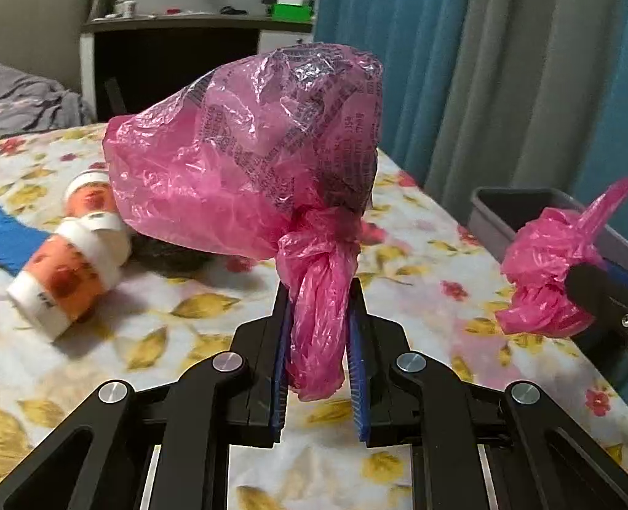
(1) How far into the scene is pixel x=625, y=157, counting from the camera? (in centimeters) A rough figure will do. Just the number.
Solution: 38
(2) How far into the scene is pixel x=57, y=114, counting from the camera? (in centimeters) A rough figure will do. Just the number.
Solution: 106
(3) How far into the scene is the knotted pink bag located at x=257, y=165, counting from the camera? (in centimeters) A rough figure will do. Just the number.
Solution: 10
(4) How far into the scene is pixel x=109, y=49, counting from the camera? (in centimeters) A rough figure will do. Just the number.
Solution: 124
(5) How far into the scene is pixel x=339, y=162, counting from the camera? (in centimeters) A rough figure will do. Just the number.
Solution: 11
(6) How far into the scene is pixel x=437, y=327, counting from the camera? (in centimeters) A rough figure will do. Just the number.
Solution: 31
